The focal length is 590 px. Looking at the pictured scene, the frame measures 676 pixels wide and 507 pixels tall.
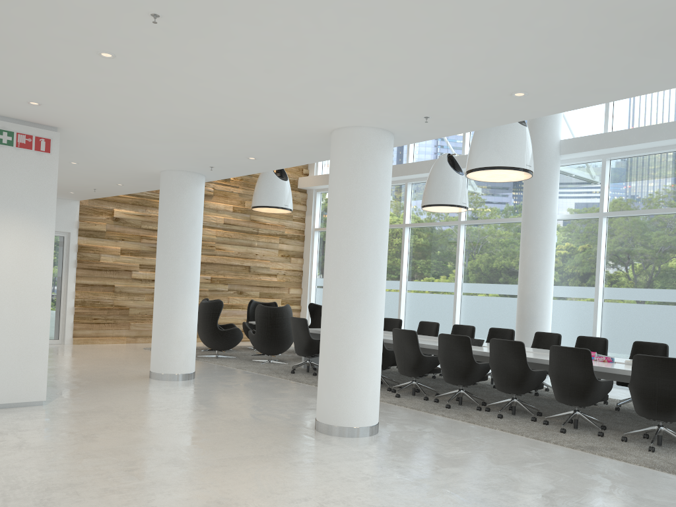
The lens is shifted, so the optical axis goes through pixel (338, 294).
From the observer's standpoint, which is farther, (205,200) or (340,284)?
(205,200)

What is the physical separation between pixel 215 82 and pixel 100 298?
937 cm

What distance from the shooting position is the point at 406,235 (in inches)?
567

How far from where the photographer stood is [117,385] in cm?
798

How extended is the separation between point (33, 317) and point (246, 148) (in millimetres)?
3062

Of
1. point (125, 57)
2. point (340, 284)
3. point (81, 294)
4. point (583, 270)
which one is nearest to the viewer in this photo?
point (125, 57)

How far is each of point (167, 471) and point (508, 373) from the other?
4.35 m

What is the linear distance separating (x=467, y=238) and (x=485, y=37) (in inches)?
387

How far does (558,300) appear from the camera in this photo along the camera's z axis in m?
11.7

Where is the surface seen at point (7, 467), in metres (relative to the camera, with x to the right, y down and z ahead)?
(-2.46, 1.29, 4.36)

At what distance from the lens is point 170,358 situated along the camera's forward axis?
8605 millimetres

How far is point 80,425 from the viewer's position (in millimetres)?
5732

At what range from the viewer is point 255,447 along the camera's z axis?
527cm

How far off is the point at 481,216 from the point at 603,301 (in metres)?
3.29

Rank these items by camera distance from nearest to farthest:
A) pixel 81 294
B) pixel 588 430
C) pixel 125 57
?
1. pixel 125 57
2. pixel 588 430
3. pixel 81 294

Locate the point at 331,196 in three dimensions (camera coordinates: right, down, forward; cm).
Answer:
(-6, -100, 599)

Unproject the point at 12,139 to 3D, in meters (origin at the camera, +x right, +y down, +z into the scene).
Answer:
(-3.46, -1.64, 6.21)

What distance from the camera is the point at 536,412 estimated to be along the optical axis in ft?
24.9

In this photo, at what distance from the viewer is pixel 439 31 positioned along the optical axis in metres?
3.65

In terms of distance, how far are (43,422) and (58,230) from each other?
303 inches

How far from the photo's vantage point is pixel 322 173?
16.6m

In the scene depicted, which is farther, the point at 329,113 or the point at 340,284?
the point at 340,284

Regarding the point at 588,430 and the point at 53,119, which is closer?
the point at 53,119
